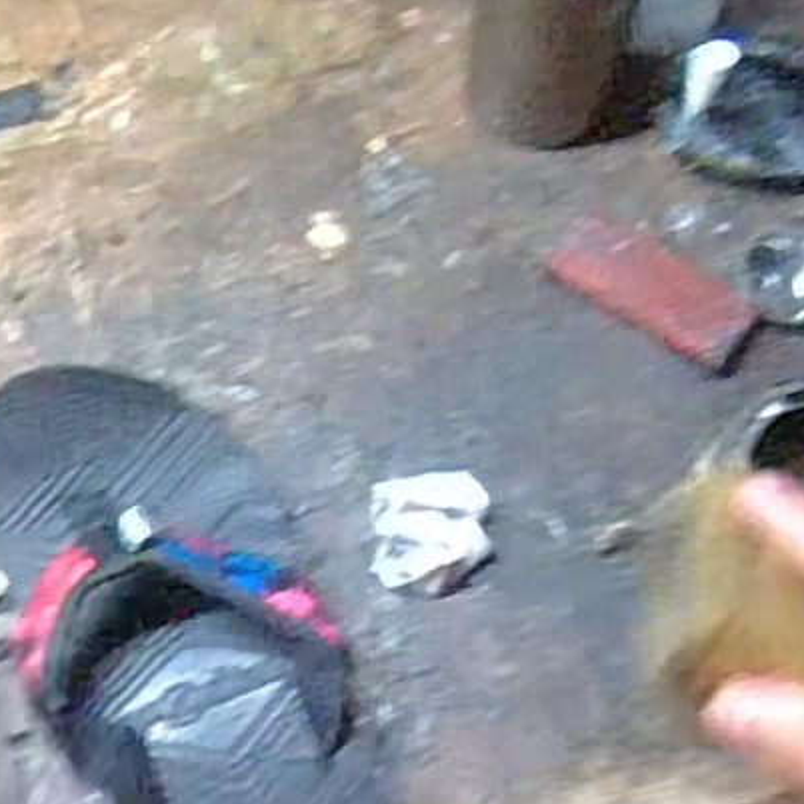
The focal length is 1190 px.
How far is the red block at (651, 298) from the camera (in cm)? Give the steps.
Endpoints: (565, 238), (748, 345)
Physical size ≈ 9.6 cm
Apparent size = √((748 - 565)² + (345 - 238)²) = 212 px
Depth = focal length · physical size / apparent size = 1190 · 9.6 / 212 = 53.9 cm
